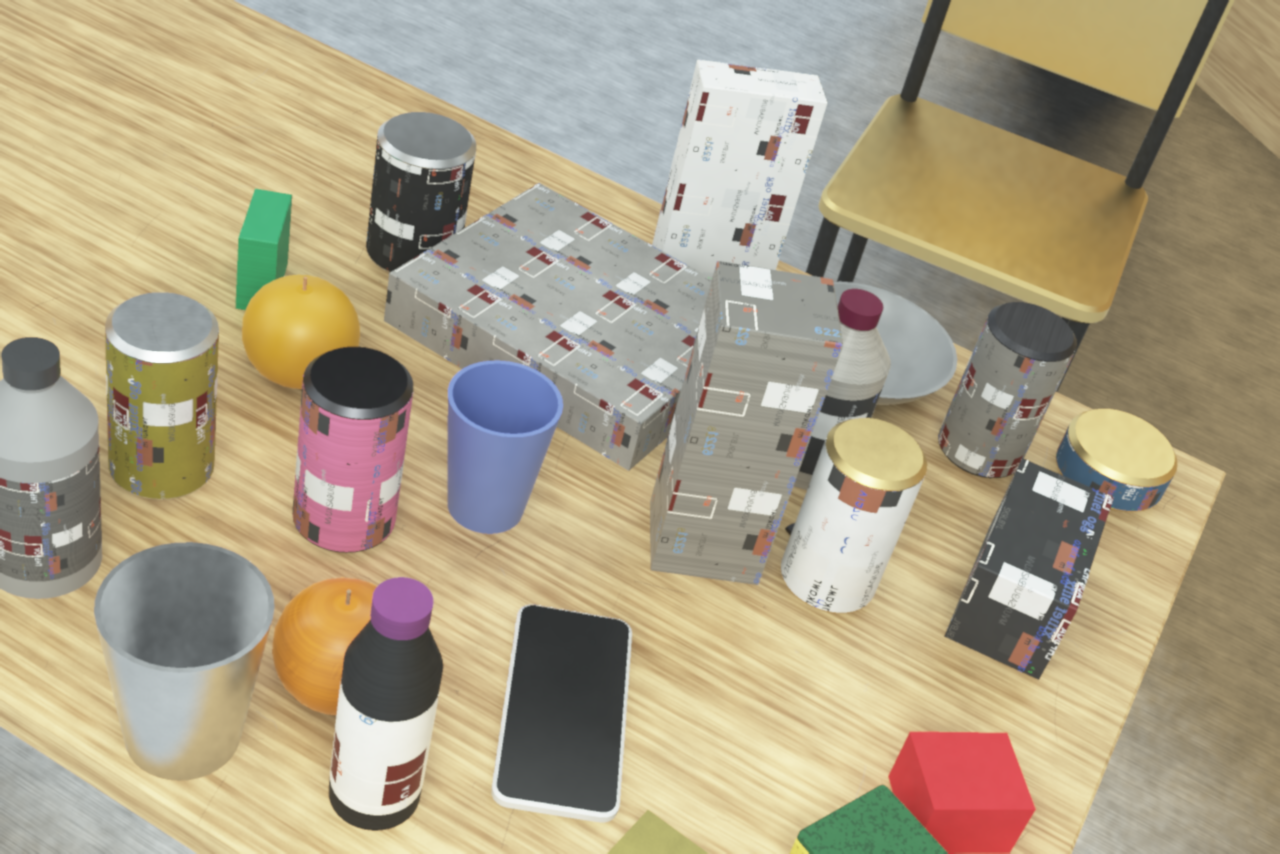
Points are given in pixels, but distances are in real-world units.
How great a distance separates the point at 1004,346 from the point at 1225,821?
1343 millimetres

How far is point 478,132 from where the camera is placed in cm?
143.4

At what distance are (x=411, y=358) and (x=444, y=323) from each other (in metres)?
0.038

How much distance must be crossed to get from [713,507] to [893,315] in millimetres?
349

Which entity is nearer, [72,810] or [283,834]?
[283,834]

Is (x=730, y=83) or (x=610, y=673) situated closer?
(x=610, y=673)

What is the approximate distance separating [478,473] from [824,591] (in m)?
0.238

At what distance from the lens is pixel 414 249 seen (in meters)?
1.232

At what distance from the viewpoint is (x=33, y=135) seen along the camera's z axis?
1.300 m

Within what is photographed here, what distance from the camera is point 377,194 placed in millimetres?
1219

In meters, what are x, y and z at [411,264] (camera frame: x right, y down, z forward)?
(-0.168, -0.120, 1.193)

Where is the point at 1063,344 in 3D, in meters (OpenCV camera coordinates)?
(0.299, -0.058, 1.145)

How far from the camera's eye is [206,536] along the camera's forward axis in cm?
101.7

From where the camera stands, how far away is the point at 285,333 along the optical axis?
108.5 cm

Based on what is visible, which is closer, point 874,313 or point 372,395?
point 372,395

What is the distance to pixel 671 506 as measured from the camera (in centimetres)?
103.1

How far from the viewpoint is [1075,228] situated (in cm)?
241.0
